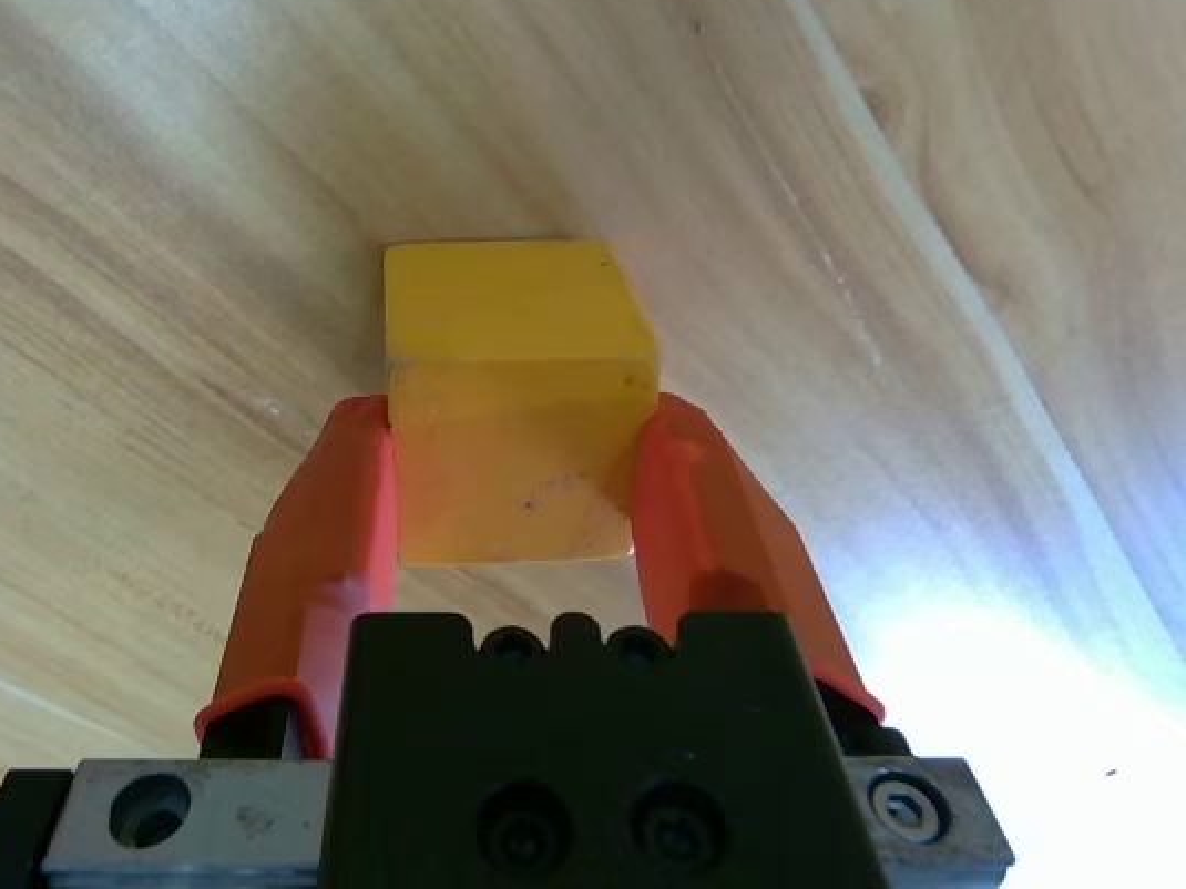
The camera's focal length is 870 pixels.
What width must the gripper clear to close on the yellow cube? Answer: About 3.9 centimetres
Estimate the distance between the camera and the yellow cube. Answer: About 12.7 centimetres
